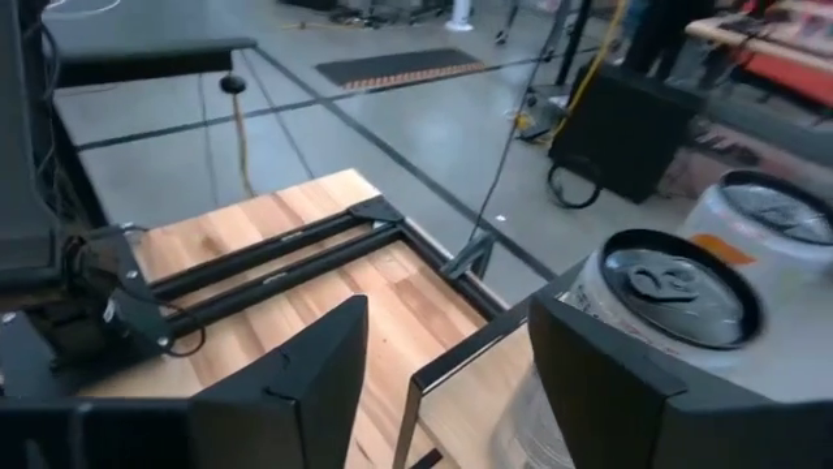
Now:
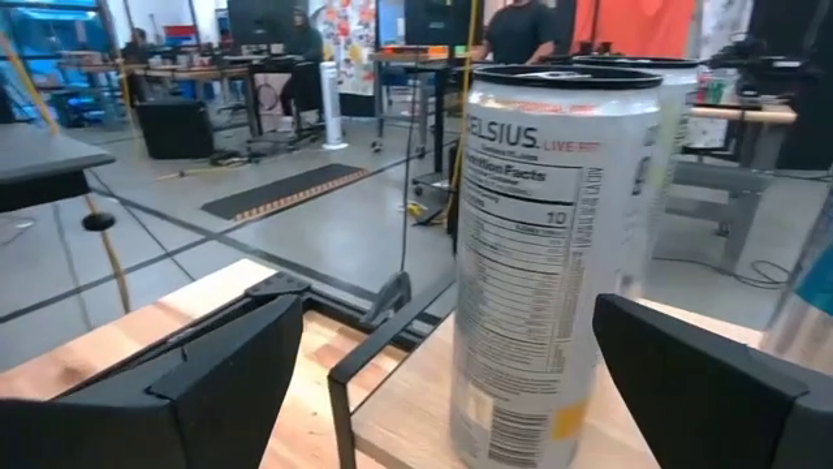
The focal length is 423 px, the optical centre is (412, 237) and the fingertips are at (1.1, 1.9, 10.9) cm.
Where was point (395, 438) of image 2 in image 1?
[446, 429]
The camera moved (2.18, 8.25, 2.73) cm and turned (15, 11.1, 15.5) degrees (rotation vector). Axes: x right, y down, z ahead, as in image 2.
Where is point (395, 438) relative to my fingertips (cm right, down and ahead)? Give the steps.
Same point in image 1: (446, 429)
Lens distortion: small
Without the rotation = (446, 429) rotated by (-15, -11.1, -15.5) degrees = (438, 572)
Shift in y = 572 - 438 = 134 px
Pixels from centre = 572 - 237 = 335 px
Depth = (focal length * move down - pixels from centre * move ahead) / shift = (423 * 8.25 - 335 * 2.73) / 134 = (3489.75 - 914.55) / 134 = 2575.2 / 134 = 19.2 cm
Right of the camera = (x - centre x) * depth / focal length = (395 - 412) * 19.2 / 423 = -0.8 cm
Down from the camera = (y - centre y) * depth / focal length = (438 - 237) * 19.2 / 423 = 9.1 cm
Offset = (right, down, depth) - fingertips = (-0.8, 9.1, 19.2) - (1.1, 1.9, 10.9) = (-1.9, 7.2, 8.3) cm
Would the fingertips close on that exact spot? no
